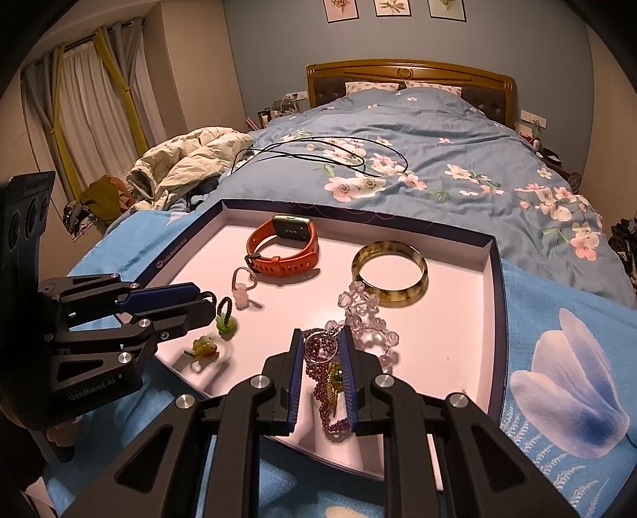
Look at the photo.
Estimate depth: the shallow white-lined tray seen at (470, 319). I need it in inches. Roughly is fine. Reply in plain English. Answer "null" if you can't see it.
6 inches, roughly.
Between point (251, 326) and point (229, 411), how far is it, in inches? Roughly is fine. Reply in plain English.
Straight line: 5 inches.
